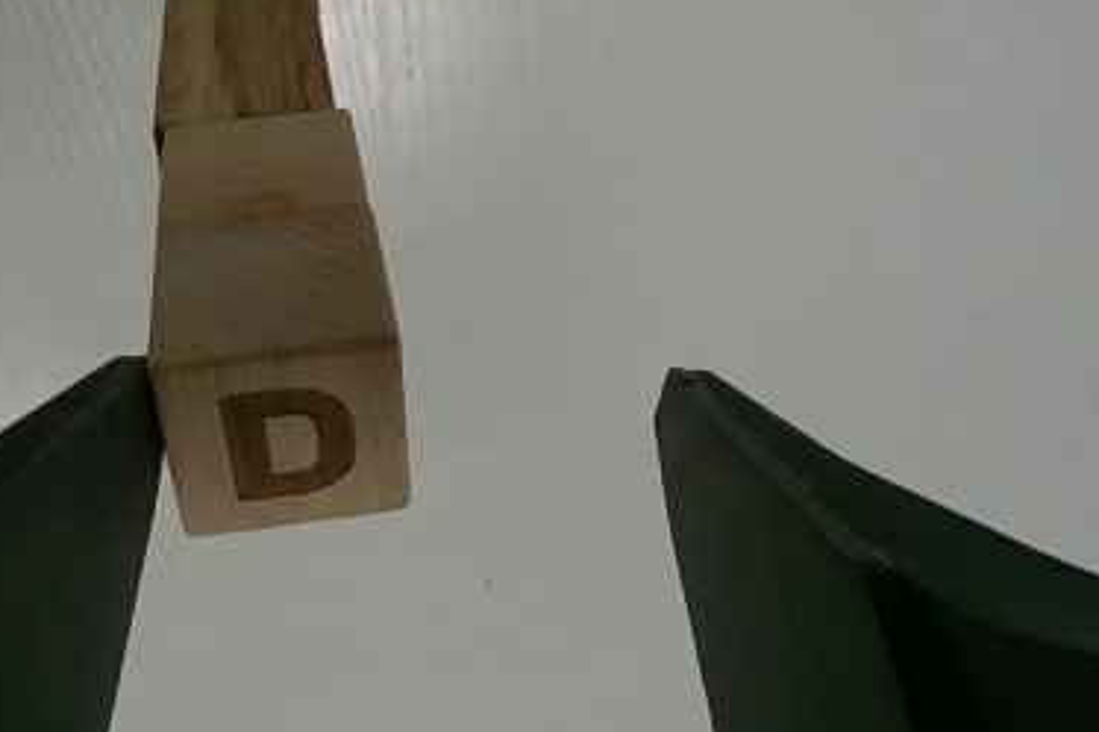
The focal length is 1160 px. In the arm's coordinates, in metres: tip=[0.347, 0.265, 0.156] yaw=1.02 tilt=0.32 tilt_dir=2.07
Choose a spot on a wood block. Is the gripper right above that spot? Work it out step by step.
Wood block: pixel (242, 39)
Where the gripper would land: (402, 385)
Offset right in the picture ≈ -0.015 m
Offset up in the picture ≈ 0.012 m
Picture right, in the arm's axes = (cos(yaw), sin(yaw)) = (cos(1.02), sin(1.02)) = (0.523, 0.852)
Picture up, in the arm's axes = (-sin(yaw), cos(yaw)) = (-0.852, 0.523)
Move = offset right * picture right + offset up * picture up = -0.015 * (0.523, 0.852) + 0.012 * (-0.852, 0.523) = (-0.018, -0.007) m
New position = tip + move = (0.347, 0.265) + (-0.018, -0.007) = (0.329, 0.258) m
Length of the move = sqrt((-0.018)^2 + (-0.007)^2) = 0.019 m
Lined up (within 0.02 m)? 0.019 < 0.02, so yes
